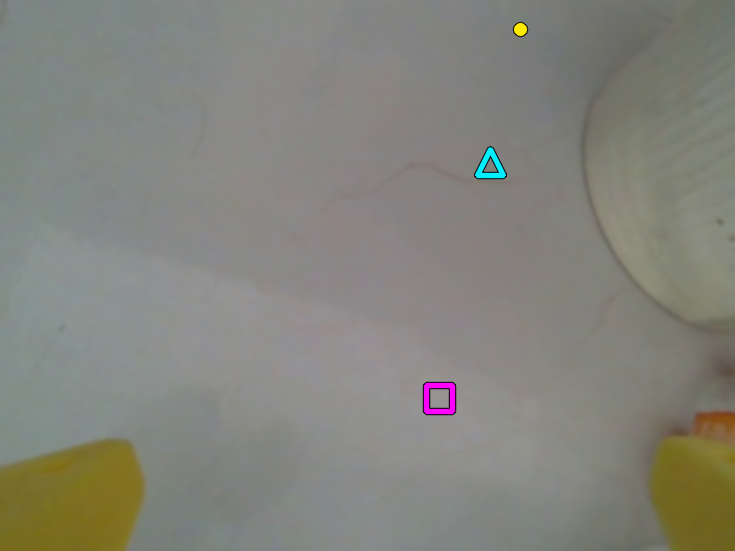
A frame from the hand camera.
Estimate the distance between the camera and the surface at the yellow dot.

roughly 36.4 centimeters

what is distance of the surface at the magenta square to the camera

roughly 27.7 centimeters

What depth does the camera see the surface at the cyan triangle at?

roughly 32.7 centimeters

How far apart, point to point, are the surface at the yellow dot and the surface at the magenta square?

roughly 26.9 centimeters

